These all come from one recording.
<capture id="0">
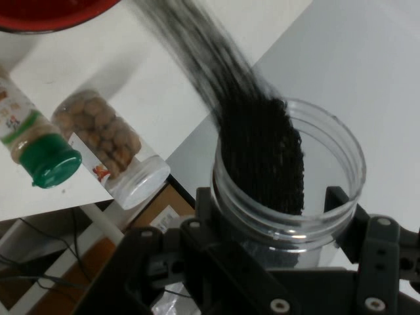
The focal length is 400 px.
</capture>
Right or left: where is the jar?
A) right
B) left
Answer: B) left
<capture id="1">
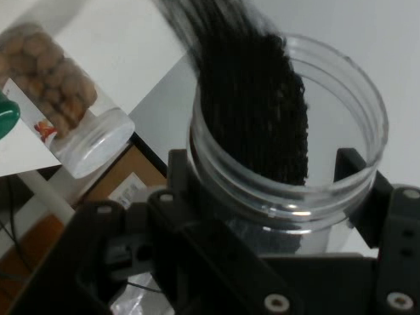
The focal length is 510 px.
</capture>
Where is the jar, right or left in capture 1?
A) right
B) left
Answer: B) left
